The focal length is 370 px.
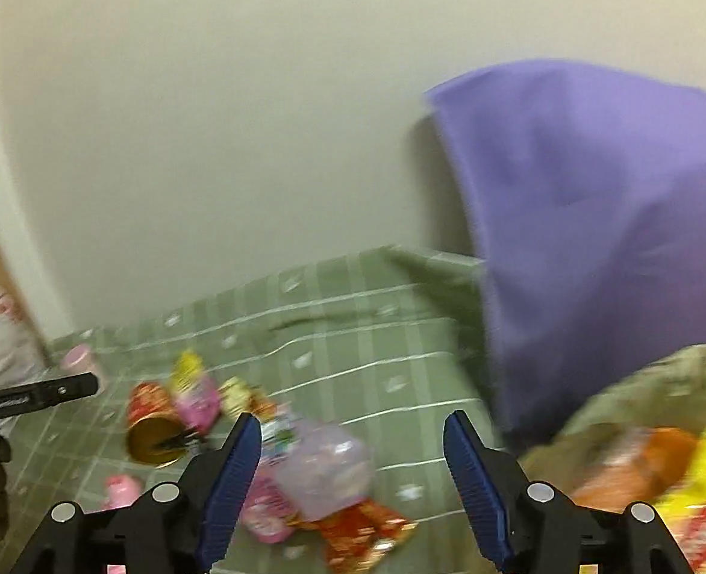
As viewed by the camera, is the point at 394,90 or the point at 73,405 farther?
the point at 73,405

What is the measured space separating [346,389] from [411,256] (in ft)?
0.466

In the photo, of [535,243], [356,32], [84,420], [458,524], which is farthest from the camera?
[84,420]

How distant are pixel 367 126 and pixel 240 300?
9.54 inches

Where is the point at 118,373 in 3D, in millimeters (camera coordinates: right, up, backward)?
(-359, -123, -478)

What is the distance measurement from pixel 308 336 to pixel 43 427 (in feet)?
1.394

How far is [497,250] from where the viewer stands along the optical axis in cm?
29.6

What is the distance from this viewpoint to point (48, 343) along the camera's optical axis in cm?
44.4

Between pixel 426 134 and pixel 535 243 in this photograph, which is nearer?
pixel 535 243

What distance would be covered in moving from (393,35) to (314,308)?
0.294 metres

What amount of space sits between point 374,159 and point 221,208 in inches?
6.95

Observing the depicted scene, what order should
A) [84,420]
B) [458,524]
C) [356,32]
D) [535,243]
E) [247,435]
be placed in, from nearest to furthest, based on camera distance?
[247,435] → [458,524] → [535,243] → [356,32] → [84,420]

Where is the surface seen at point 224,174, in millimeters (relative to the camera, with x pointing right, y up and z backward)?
(-140, 126, -381)

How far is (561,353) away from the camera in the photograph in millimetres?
263

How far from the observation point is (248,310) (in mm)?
418

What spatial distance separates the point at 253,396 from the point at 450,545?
0.248 metres

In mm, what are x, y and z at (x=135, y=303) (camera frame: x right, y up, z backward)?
(-311, -16, -470)

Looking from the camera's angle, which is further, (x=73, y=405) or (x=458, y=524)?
(x=73, y=405)

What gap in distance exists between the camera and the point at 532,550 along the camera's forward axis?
0.051 meters

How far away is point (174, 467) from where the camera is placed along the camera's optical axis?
321 mm

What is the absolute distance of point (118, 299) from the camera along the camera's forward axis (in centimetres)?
46.8

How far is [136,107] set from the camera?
1.122ft

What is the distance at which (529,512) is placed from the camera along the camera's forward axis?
0.200 ft
